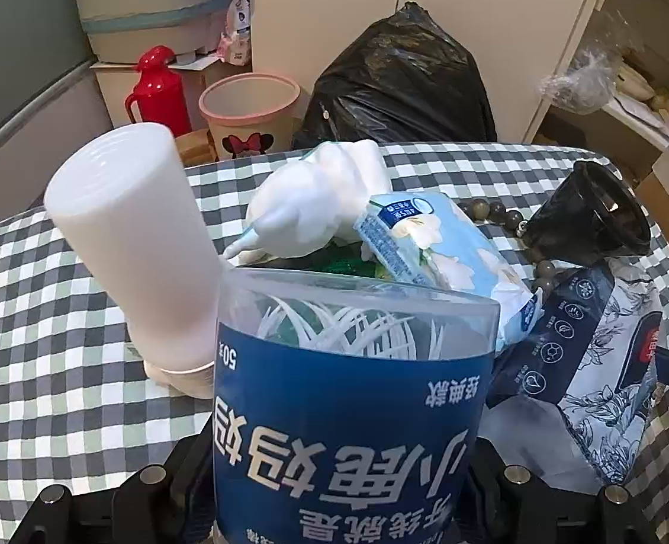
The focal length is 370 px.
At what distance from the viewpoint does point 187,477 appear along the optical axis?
0.231 feet

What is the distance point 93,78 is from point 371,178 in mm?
1248

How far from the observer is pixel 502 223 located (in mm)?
194

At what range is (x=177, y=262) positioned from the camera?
0.255ft

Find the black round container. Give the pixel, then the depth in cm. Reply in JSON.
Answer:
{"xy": [593, 216], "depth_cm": 14.1}

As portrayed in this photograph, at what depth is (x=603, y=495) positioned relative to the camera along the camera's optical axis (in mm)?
56

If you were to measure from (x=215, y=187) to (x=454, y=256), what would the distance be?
13.1 cm

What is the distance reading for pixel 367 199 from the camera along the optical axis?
14.5 cm

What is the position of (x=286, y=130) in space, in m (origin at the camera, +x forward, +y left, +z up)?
(0.784, 0.107, 0.322)

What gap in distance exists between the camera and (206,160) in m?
0.597

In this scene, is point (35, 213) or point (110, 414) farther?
point (35, 213)

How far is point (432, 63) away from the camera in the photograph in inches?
21.87

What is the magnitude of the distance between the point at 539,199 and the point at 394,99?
0.490 meters

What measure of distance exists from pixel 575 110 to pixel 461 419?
72.6cm

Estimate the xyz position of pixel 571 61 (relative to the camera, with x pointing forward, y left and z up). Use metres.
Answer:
(0.517, -0.459, 0.430)

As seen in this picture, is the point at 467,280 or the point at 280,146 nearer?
the point at 467,280

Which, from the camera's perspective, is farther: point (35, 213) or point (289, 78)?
point (289, 78)

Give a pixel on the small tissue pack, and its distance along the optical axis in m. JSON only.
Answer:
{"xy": [442, 255], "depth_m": 0.125}

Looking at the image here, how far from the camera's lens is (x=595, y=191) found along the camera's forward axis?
0.149 m
